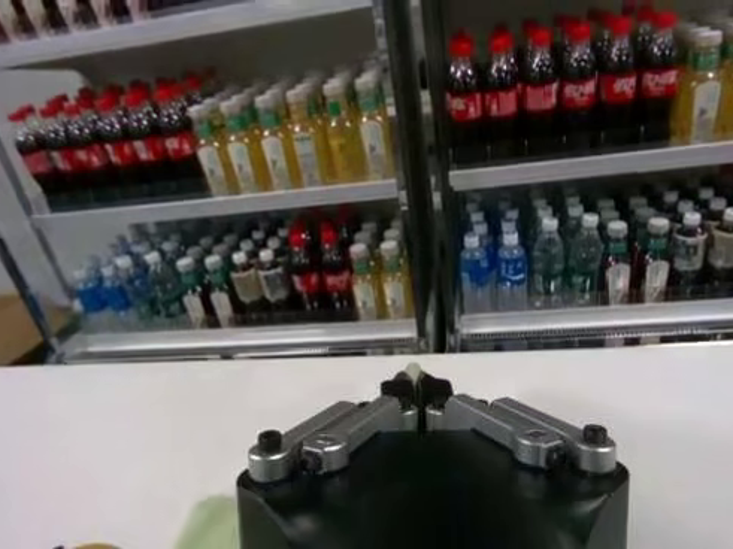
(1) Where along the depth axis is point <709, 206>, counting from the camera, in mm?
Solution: 958 mm.
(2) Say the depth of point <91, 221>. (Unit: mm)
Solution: 1180 mm.
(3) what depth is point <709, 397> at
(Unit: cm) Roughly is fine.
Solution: 26 cm.
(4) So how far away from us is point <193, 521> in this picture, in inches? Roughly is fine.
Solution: 10 in.
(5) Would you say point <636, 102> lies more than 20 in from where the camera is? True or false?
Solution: True.
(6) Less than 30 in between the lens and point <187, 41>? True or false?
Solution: False.
